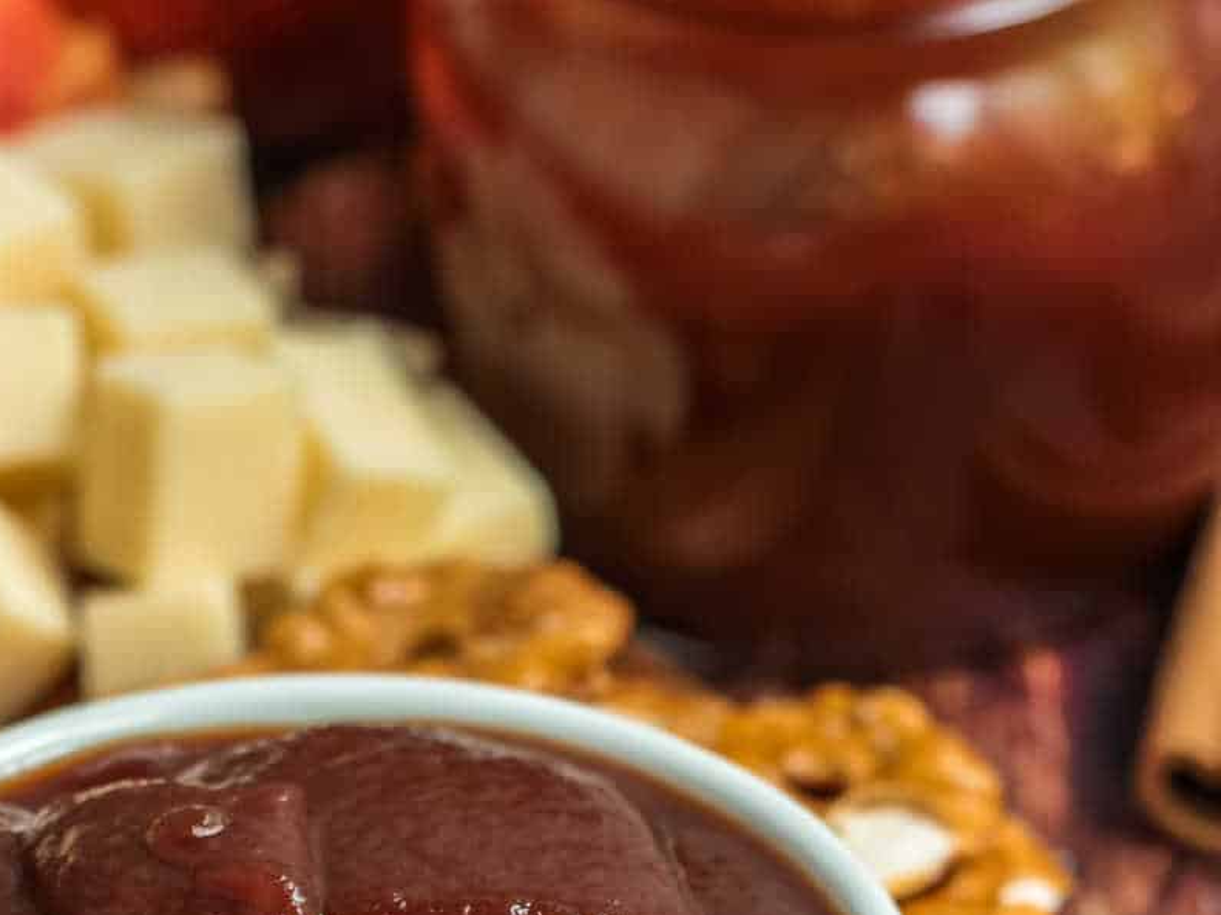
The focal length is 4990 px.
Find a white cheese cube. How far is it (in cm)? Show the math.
Position in the image: (361, 452)
Endpoints: (344, 324), (375, 560)
Size in the image = sqrt((375 - 344)^2 + (560 - 324)^2) = 238 px
Real size: about 2.5 cm
Distance = focal length * real size / size in the image = 4990 * 2.5 / 238 = 52.4 cm
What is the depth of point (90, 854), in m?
0.399
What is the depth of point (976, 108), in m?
0.513
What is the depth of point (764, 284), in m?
0.515
